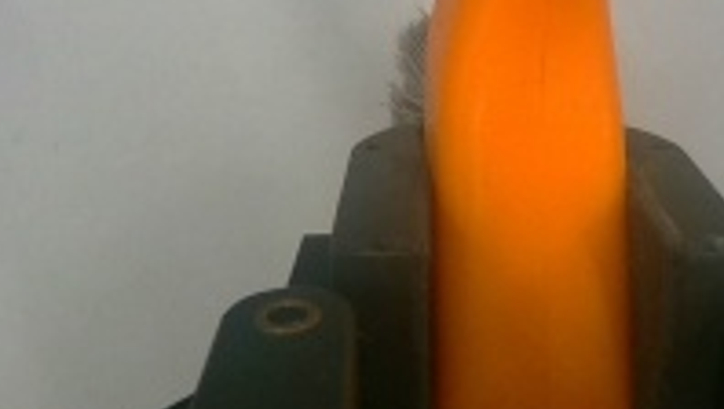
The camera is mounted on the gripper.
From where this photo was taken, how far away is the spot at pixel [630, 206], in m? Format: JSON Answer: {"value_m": 0.080}
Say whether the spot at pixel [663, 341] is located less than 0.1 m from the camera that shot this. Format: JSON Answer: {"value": true}
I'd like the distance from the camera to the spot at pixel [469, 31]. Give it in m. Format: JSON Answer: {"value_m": 0.074}
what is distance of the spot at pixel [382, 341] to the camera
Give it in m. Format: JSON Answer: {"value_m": 0.077}
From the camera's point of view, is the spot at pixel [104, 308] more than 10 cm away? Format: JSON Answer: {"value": true}
